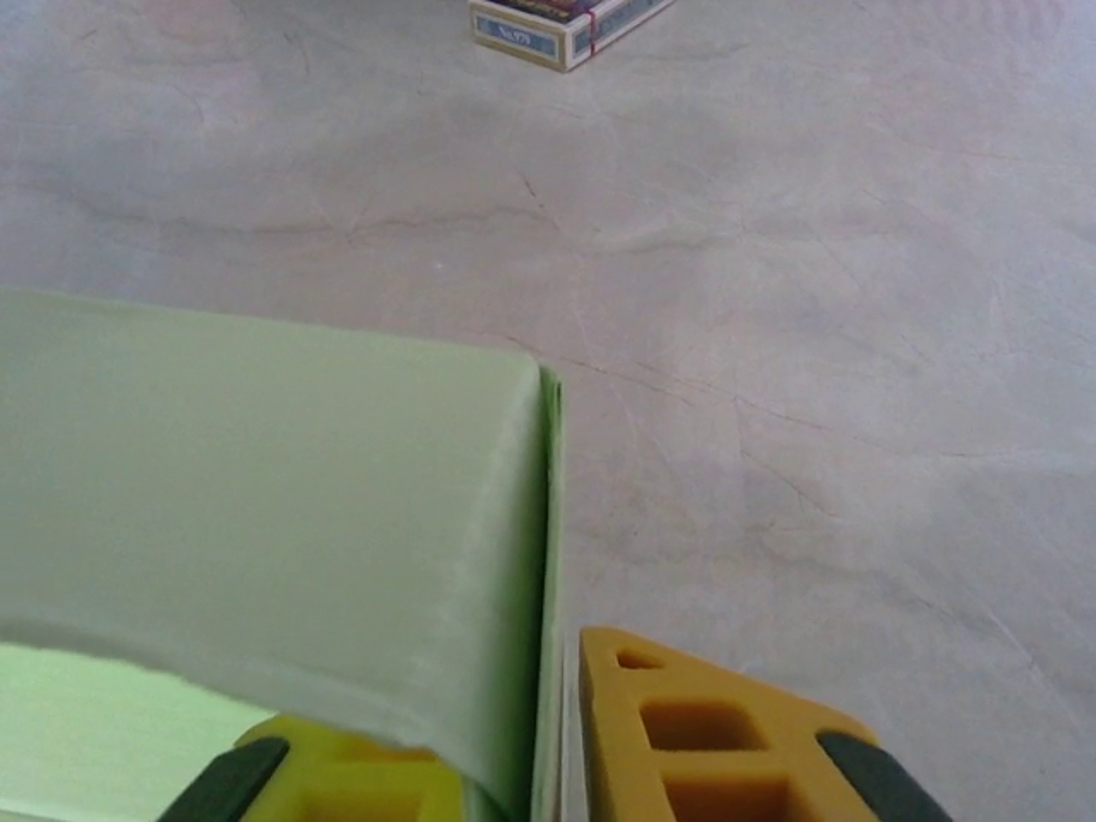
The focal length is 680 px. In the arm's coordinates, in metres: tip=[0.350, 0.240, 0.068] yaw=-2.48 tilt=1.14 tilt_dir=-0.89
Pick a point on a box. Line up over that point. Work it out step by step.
Box: at (553, 41)
Spot straight below the gripper: (561, 745)
Offset right in the picture ≈ 0.005 m
Offset up in the picture ≈ 0.281 m
Picture right, in the arm's axes = (cos(yaw), sin(yaw)) = (cos(-2.48), sin(-2.48)) = (-0.789, -0.614)
Picture up, in the arm's axes = (-sin(yaw), cos(yaw)) = (0.614, -0.789)
Move = offset right × picture right + offset up × picture up = 0.005 × (-0.789, -0.614) + 0.281 × (0.614, -0.789) = (0.169, -0.225) m
New position = tip + move = (0.350, 0.240) + (0.169, -0.225) = (0.519, 0.015) m
Distance to move = √(0.169² + (-0.225)²) = 0.281 m
Lined up before moving (within 0.02 m)? 0.281 ≥ 0.02, so no
